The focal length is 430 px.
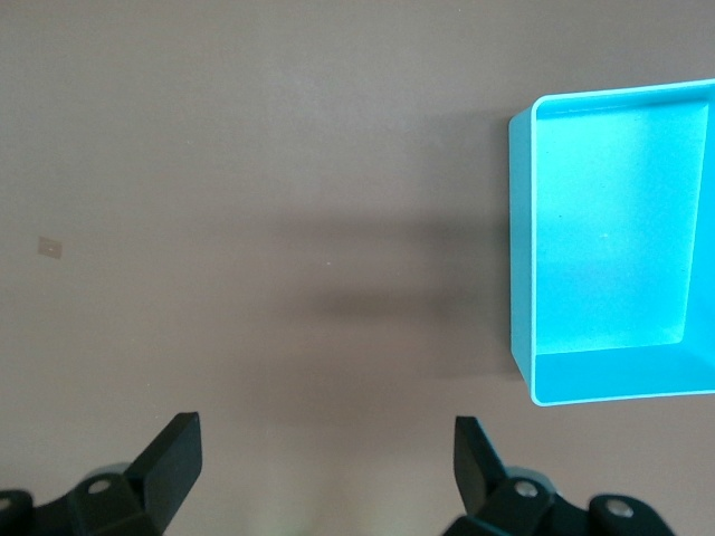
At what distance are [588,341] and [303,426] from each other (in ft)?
1.307

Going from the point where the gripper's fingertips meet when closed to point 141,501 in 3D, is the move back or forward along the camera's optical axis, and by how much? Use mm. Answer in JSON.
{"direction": "back", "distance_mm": 52}

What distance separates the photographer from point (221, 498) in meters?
0.636

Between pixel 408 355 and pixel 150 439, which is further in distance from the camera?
pixel 150 439

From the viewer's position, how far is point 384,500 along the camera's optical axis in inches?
24.81

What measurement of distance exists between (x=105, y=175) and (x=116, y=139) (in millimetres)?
47

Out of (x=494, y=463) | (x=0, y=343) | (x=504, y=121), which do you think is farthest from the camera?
(x=0, y=343)

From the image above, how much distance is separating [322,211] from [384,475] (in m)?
0.387

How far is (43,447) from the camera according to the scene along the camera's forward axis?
622mm

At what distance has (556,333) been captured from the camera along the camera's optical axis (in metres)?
0.557

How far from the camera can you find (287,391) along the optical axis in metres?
0.589

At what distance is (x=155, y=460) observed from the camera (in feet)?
0.388

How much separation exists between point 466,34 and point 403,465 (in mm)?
560

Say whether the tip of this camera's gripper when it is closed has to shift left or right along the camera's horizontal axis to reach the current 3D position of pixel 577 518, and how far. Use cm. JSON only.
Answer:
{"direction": "right", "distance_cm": 6.2}

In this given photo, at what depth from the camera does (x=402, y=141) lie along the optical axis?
50.4 centimetres

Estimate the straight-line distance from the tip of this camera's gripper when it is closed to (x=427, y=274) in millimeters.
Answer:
395

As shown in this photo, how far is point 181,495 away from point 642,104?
1.891 ft

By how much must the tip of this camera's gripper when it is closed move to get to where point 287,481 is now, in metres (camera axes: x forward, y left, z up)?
(0.462, 0.095, -0.249)

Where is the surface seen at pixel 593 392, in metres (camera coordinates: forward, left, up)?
(0.473, -0.258, -0.136)

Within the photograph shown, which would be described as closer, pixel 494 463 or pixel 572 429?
pixel 494 463

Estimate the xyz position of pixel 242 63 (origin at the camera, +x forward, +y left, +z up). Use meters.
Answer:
(0.487, 0.133, 0.235)

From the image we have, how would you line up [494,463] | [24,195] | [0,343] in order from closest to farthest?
[494,463] → [24,195] → [0,343]

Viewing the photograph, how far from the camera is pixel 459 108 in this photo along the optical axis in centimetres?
49.4

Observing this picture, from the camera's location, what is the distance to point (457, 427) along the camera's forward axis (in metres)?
0.140

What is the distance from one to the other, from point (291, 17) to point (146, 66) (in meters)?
0.175

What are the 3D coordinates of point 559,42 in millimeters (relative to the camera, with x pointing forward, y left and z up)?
(474, -220, 252)

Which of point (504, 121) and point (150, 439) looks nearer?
point (504, 121)
